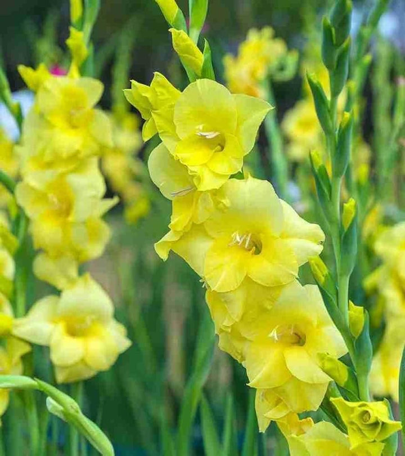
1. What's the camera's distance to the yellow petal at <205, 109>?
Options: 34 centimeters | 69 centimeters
69 centimeters
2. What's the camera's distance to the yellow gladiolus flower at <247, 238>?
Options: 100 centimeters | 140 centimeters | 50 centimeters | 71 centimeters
71 centimeters
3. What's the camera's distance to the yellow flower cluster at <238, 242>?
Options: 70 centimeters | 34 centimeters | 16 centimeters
70 centimeters
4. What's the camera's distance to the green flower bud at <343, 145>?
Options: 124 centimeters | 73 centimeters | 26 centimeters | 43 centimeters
73 centimeters
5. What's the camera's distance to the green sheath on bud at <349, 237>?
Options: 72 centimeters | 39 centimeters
72 centimeters
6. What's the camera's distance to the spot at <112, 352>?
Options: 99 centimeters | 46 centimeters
99 centimeters
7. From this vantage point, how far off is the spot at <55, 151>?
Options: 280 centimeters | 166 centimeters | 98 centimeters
98 centimeters
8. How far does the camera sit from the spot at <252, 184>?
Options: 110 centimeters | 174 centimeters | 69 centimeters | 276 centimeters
69 centimeters
